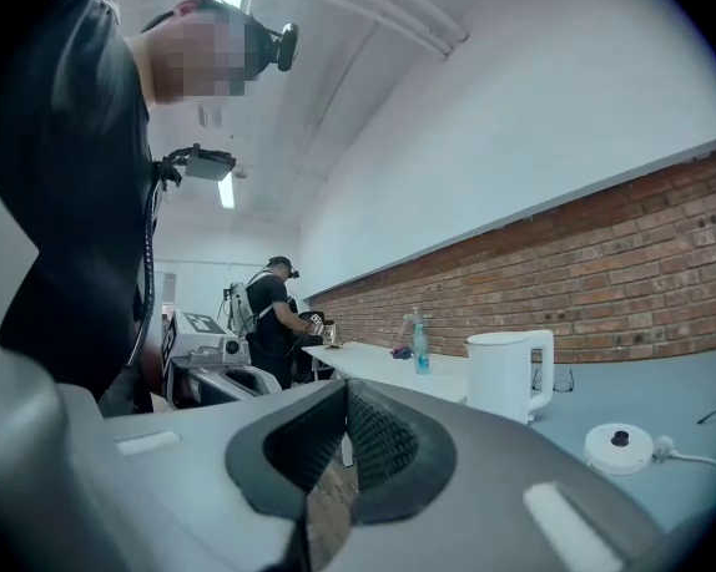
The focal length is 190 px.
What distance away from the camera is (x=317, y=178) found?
104.65 inches

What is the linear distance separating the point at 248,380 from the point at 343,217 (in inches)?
84.19

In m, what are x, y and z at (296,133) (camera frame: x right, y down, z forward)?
(-0.731, -1.851, 1.845)

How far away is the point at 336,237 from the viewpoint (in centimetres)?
227.5

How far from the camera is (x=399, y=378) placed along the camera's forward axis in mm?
771

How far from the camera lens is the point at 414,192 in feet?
3.861

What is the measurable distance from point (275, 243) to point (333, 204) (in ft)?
6.401

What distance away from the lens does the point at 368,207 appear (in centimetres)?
167.5

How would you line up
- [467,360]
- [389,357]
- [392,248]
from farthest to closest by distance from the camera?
[392,248], [389,357], [467,360]

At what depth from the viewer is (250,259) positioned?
11.110ft

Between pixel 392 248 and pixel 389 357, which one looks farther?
pixel 392 248

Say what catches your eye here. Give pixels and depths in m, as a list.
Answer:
- white kettle (505, 375): 0.303 m

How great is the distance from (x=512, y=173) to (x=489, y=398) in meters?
0.910

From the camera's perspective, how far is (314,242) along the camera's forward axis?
3062mm

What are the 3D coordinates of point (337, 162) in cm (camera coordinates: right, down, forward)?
(-27.7, -174.1, 236.3)

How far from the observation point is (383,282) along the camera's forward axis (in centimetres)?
168.8

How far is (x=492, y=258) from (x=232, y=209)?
13.724 feet

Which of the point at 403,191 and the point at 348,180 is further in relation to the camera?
the point at 348,180
